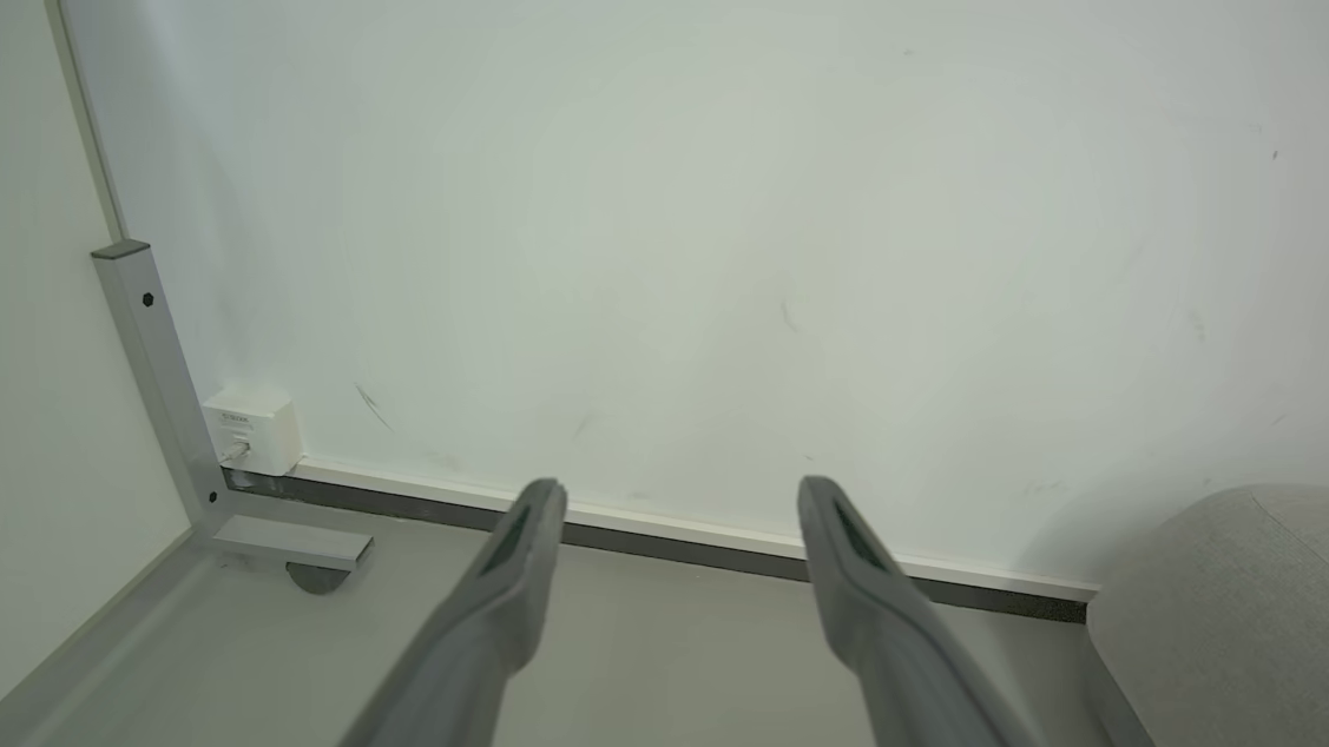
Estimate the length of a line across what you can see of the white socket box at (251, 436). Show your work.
Real size ≈ 9.6 cm
Opposite edges: (251, 390), (251, 471)
Apparent size = 471 - 390 = 81 px
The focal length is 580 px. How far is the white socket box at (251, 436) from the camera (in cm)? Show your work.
Distance from the camera = focal length × real size / apparent size = 580 × 9.6 / 81 = 68.7 cm
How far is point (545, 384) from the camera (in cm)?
63.9
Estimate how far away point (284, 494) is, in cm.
70.1
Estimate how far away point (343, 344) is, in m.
0.63
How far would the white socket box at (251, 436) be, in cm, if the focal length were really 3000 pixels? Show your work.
Distance from the camera = focal length × real size / apparent size = 3000 × 9.6 / 81 = 355.6 cm
